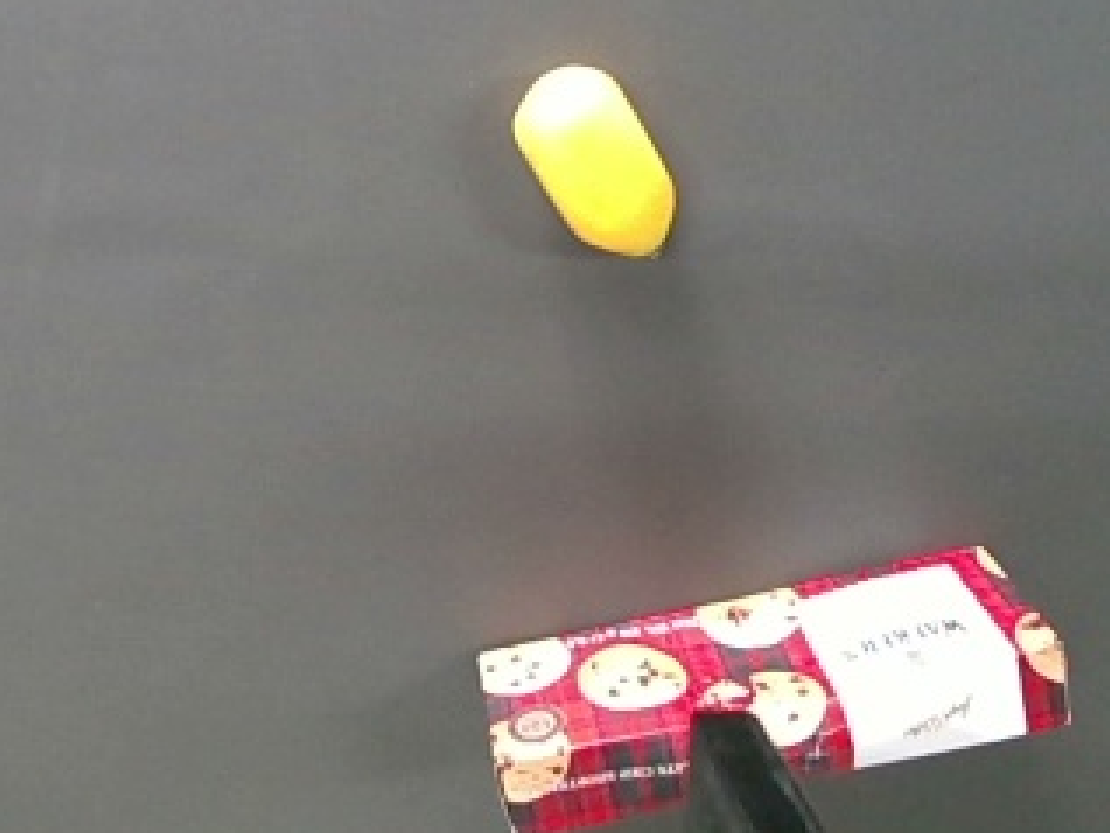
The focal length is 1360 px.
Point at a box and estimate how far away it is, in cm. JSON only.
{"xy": [912, 659], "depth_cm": 55.2}
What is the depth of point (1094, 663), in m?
0.647
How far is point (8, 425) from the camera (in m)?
0.610
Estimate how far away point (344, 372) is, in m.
0.605
